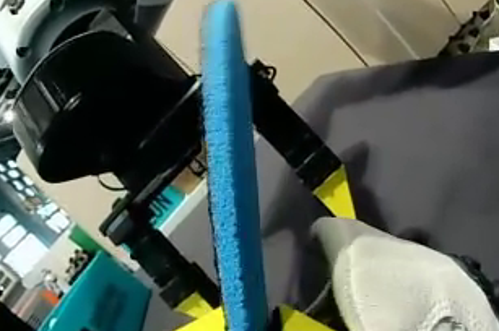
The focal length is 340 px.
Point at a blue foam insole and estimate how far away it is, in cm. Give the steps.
Location: (225, 73)
Opposite edges: (214, 252), (260, 250)
Span in the image = sqrt((260 - 214)^2 + (252 - 250)^2) = 46 px
True span ≈ 1.2 cm
Depth = focal length * true span / span in the image = 340 * 1.2 / 46 = 8.9 cm
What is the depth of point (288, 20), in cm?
192.3
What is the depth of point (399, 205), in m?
0.274
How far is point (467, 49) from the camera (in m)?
1.928
